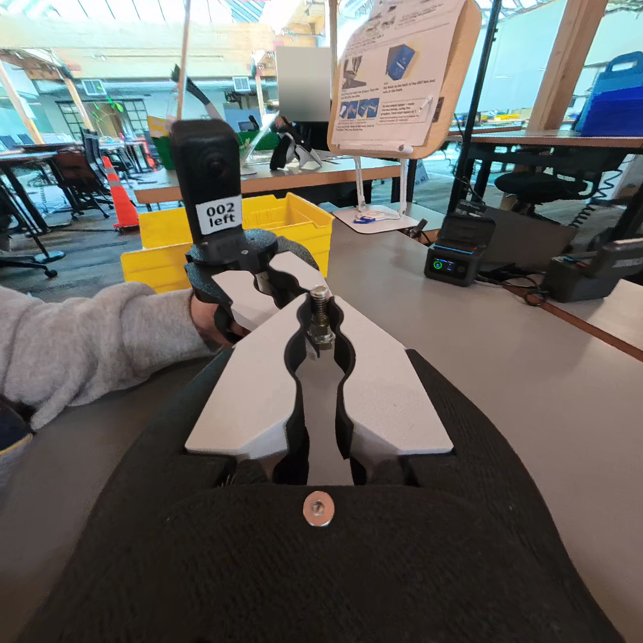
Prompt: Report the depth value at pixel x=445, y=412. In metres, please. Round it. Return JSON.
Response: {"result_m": 0.07}

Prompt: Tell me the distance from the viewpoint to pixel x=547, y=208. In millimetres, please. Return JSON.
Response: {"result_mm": 2875}

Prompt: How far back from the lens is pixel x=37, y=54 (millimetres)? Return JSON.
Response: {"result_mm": 4581}

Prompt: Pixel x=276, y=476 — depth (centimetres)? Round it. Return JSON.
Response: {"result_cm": 21}

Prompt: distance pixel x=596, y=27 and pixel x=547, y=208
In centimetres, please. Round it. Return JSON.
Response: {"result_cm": 141}

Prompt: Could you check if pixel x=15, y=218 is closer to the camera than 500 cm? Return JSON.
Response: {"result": true}

